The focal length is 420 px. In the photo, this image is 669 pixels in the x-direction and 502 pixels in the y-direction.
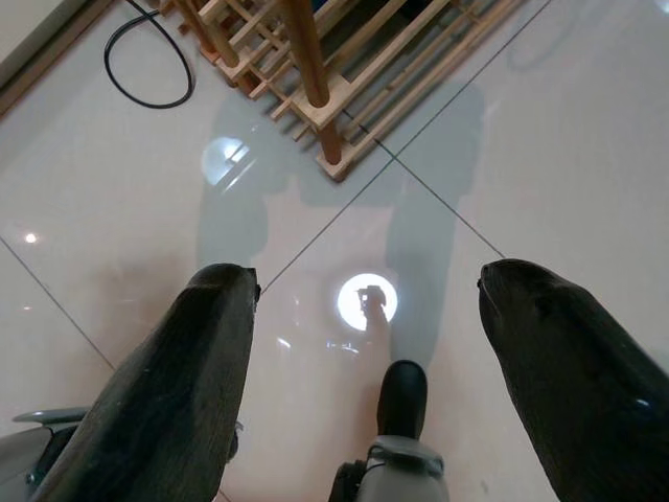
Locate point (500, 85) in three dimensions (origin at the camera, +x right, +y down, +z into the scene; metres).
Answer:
(0.275, -0.265, 0.689)

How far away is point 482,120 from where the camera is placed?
68.6 cm

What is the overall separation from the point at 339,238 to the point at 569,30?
1.681 ft

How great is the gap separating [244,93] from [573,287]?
0.72m

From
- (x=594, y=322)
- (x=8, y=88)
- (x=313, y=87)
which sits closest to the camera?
(x=594, y=322)

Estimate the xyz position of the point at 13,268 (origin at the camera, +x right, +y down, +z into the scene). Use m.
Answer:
(-0.576, 0.041, 0.748)

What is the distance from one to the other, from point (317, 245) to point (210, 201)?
19.9 centimetres

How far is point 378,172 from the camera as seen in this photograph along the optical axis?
69.5 centimetres

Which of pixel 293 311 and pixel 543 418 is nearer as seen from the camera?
pixel 543 418

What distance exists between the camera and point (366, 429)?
0.66 metres

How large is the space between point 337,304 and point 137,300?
344 millimetres

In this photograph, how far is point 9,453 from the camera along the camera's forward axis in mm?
335

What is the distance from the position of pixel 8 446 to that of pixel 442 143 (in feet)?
2.15

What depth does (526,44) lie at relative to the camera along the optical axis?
0.69 metres

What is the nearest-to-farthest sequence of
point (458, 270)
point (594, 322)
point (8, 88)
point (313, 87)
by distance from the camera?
1. point (594, 322)
2. point (313, 87)
3. point (458, 270)
4. point (8, 88)

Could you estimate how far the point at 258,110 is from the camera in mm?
718

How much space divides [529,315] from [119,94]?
2.756ft

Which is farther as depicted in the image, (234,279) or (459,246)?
(459,246)

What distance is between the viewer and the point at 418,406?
62.6cm

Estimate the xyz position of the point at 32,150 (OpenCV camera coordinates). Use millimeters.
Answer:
(-555, -176, 770)

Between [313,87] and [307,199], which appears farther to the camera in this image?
[307,199]

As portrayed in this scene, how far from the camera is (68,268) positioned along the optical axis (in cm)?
73.3

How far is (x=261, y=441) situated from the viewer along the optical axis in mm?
676
